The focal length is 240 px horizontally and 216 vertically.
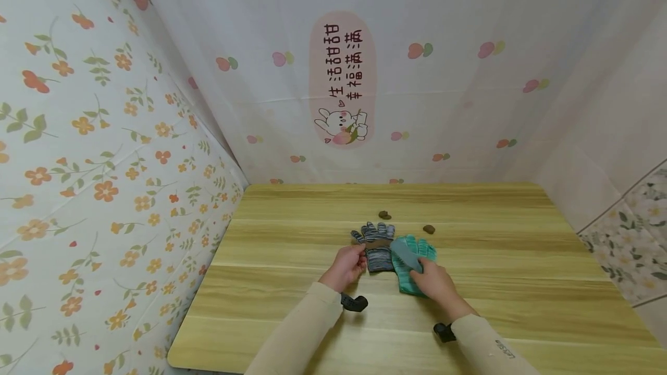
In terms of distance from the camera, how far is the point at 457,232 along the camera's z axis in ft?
2.298

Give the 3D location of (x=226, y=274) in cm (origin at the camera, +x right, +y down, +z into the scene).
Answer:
(-28.0, 25.9, 66.0)

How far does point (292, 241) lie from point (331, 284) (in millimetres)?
254

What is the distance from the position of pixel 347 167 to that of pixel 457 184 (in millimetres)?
384

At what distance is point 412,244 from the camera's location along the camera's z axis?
2.213ft

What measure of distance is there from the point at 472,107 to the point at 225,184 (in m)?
0.737

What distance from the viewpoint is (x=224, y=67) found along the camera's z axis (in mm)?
568

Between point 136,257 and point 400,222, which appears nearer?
point 136,257

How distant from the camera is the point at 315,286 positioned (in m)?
0.496

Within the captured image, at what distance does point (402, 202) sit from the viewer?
797 mm

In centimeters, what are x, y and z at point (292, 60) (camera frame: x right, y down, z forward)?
(-8.5, -32.2, 55.6)

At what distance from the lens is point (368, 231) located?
2.310 feet

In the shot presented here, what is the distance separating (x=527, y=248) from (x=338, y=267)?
0.520m

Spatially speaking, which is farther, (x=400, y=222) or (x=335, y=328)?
(x=400, y=222)

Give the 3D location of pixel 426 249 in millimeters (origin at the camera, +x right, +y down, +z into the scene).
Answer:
(260, 183, 661)

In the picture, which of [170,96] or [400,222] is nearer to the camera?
[170,96]

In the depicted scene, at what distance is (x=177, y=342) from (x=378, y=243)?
53.5 cm

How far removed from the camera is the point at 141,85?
1.577 feet

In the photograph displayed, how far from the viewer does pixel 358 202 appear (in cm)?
81.0

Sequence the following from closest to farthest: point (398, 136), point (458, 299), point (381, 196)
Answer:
point (458, 299) → point (398, 136) → point (381, 196)

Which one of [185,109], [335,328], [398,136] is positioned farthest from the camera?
[398,136]

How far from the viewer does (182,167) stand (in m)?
0.590

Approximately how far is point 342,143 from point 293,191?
27.0 centimetres
